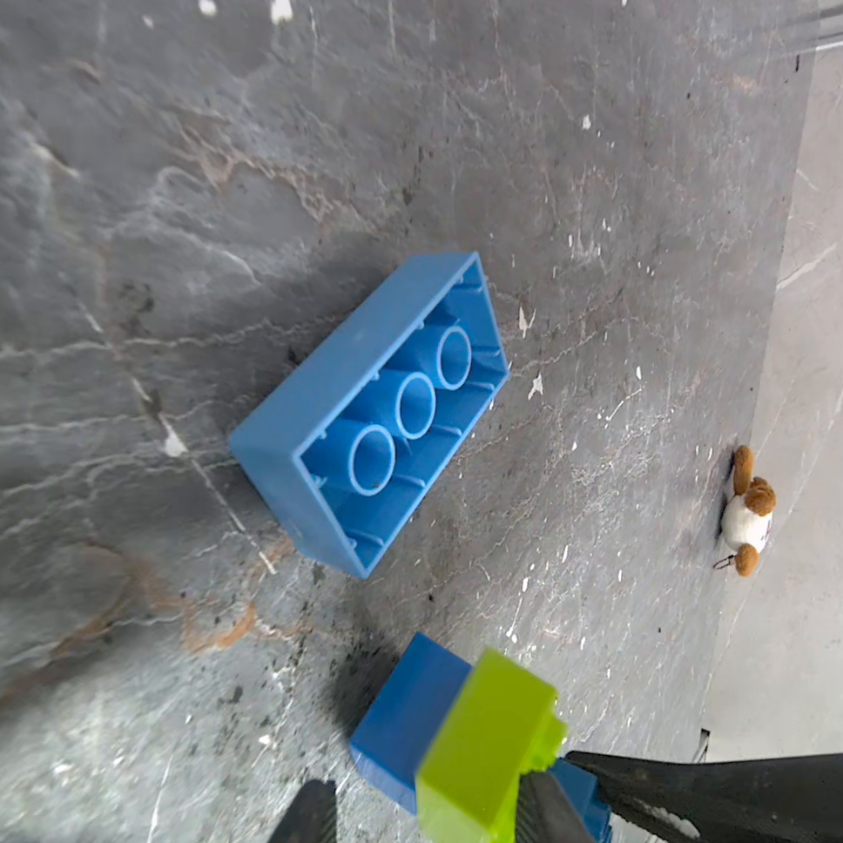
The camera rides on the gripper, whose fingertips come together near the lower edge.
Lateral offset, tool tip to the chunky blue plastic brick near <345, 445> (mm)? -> Left: 15 millimeters.
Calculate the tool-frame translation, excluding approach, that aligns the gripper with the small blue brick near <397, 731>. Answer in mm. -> Left: 8 millimeters, down: 33 millimeters.
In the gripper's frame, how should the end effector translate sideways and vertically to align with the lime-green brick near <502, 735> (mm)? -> Right: 18 millimeters, down: 22 millimeters.
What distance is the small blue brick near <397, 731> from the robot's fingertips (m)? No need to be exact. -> Roughly 0.06 meters.
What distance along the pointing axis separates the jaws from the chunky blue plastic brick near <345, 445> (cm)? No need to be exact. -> Roughly 4 centimeters.
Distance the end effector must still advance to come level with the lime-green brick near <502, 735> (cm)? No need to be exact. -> Roughly 4 centimeters.
